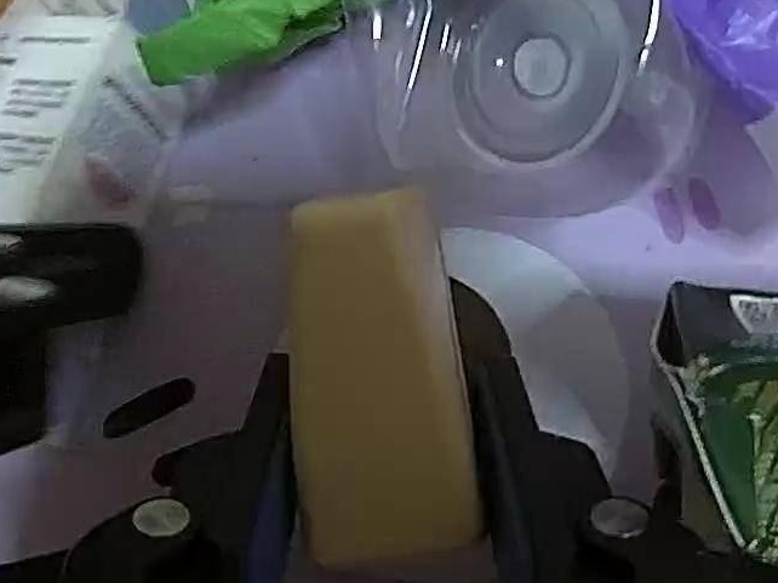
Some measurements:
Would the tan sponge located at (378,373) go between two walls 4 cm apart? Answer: yes
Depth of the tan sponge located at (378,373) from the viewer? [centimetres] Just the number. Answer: 10.1
